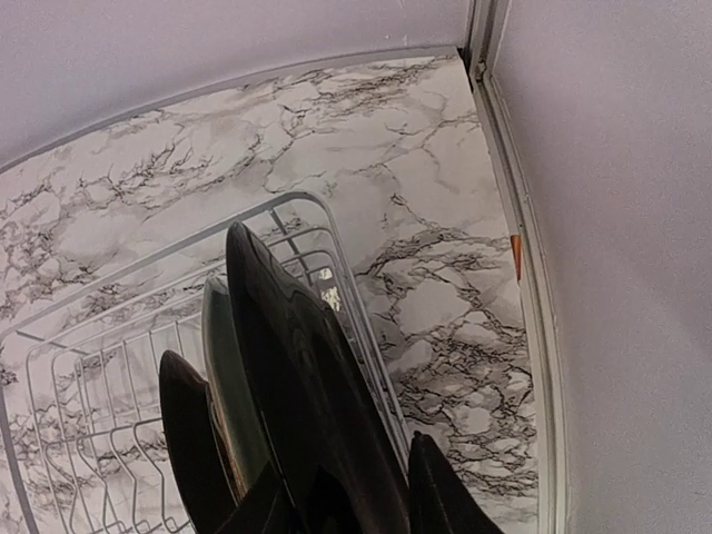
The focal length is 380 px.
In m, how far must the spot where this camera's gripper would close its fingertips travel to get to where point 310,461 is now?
0.011

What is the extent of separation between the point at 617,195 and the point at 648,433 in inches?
5.97

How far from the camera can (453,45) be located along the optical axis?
37.2cm

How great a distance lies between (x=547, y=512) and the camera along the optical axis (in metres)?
0.239

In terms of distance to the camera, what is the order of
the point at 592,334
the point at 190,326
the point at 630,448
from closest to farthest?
the point at 630,448 → the point at 592,334 → the point at 190,326

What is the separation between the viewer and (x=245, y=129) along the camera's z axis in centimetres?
36.7

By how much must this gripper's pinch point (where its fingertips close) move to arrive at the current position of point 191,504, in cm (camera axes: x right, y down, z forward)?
(-7.0, 5.4, 4.4)

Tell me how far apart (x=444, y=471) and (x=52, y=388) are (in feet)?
1.435

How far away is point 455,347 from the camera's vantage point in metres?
0.285

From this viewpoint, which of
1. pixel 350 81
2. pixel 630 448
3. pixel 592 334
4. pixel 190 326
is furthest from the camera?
pixel 350 81

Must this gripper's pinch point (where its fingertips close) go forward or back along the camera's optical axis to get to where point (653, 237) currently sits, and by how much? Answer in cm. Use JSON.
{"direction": "forward", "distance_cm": 7.5}

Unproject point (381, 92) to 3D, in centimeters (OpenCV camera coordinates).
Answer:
(3.4, -17.1, 35.6)

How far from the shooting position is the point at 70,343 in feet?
1.095

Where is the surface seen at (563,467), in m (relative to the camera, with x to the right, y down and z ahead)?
(0.193, 0.181, 0.271)

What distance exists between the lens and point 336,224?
1.066ft

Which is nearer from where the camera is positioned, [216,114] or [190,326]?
[190,326]

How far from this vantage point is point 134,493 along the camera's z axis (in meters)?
0.284

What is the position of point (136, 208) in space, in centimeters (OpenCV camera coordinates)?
(-22.3, -5.9, 36.2)

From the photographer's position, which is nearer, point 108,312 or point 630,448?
point 630,448

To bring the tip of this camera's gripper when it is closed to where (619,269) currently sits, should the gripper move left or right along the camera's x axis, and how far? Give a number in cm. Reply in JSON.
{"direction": "right", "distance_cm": 17.8}

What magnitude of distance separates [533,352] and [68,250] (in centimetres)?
48.8

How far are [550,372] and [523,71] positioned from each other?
0.922ft

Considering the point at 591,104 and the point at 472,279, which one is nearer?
the point at 591,104

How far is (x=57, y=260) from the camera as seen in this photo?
1.195 ft

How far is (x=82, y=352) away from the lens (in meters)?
0.329

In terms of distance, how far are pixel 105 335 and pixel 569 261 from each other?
43.8 cm

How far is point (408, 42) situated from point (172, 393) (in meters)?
0.401
